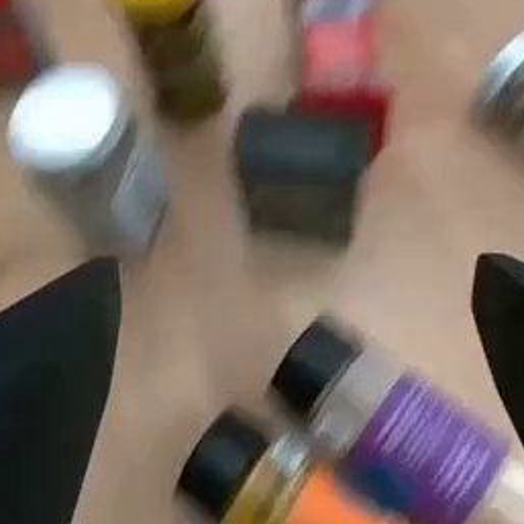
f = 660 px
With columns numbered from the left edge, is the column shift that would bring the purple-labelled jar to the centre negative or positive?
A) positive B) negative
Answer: B
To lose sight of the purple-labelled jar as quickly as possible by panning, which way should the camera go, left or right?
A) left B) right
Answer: A
